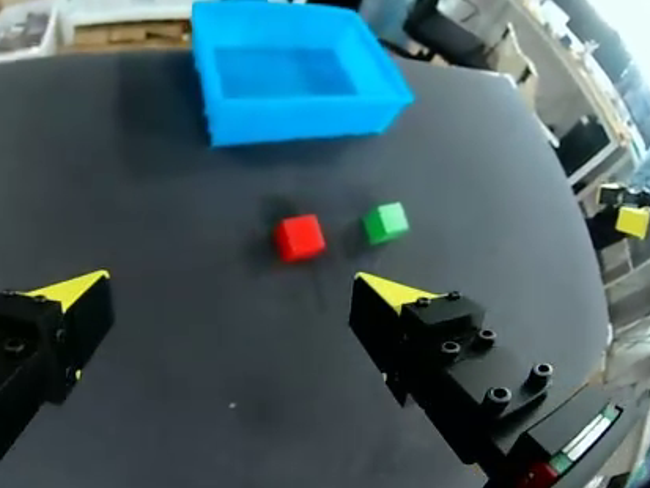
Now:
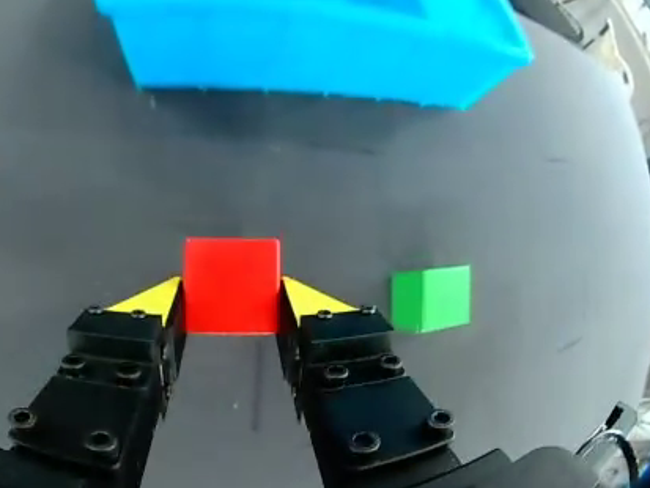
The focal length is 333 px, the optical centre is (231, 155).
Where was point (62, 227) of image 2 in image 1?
[194, 227]
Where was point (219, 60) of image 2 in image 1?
[262, 129]
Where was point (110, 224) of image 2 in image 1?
[223, 219]
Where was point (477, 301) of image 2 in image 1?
[413, 228]
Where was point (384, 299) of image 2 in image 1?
[360, 228]
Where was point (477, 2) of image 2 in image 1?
[380, 73]
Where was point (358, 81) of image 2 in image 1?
[324, 130]
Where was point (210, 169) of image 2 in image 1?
[264, 184]
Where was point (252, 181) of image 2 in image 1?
[286, 186]
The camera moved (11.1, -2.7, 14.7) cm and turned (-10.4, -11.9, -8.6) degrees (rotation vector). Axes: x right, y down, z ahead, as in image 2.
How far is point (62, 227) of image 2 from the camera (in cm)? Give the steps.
Same point in image 1: (194, 227)
Lens distortion: too large to triangulate
Estimated depth: about 15.2 cm
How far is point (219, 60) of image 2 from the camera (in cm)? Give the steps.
Same point in image 1: (262, 129)
Lens distortion: small
Without the rotation = (262, 129) rotated by (10.4, 11.9, 8.6) degrees = (345, 75)
Shift in x = 345 - 219 = 126 px
Pixels from centre = 345 - 231 = 114 px
Depth = (focal length * move right - pixels from centre * move ahead) / shift = (333 * 11.1 - 114 * 14.7) / 126 = (3696.3 - 1675.8) / 126 = 2020.5 / 126 = 16.0 cm
